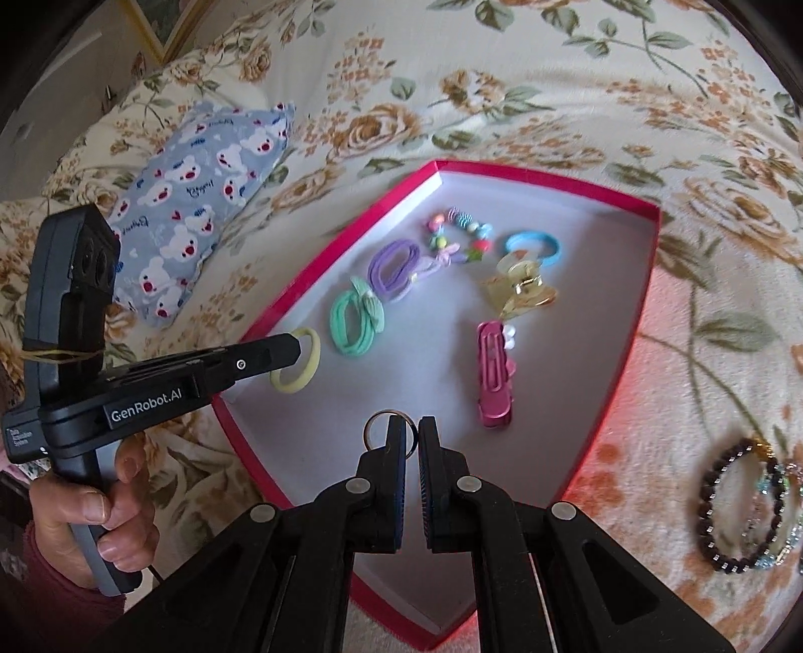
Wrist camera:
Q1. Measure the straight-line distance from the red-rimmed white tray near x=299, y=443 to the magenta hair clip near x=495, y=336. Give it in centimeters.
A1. Roughly 13.1 cm.

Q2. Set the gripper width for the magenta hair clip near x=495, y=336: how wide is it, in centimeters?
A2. 1.7 cm wide.

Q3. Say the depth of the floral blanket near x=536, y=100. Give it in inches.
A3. It's 12.7 in away.

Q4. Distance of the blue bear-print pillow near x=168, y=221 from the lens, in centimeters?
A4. 39.9 cm, roughly.

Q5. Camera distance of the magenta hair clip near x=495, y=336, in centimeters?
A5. The depth is 16.0 cm.

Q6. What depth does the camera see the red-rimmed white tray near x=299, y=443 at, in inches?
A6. Around 6.9 in.

